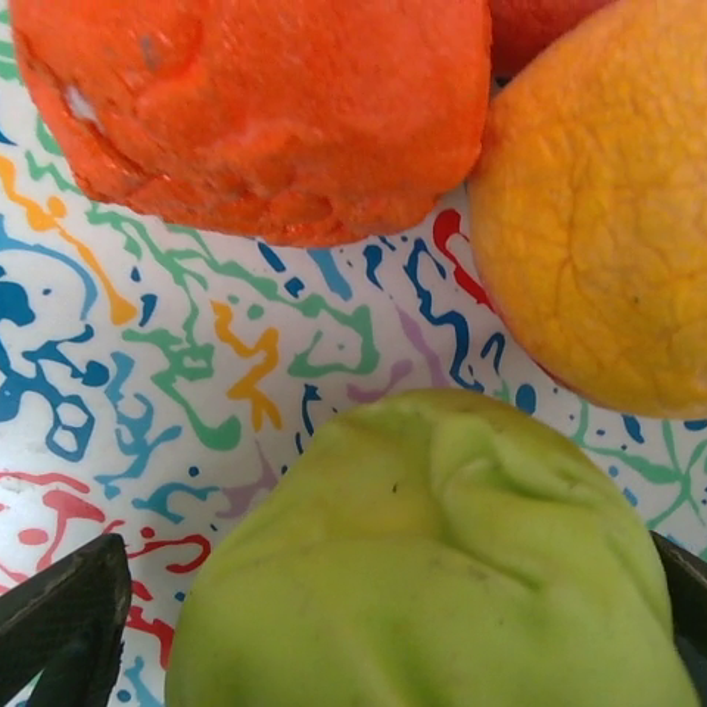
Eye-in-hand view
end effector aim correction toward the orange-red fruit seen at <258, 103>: 0.4 inches left, 2.8 inches up
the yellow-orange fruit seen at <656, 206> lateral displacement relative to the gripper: 1.1 inches right
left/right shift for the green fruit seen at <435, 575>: 0.2 inches right
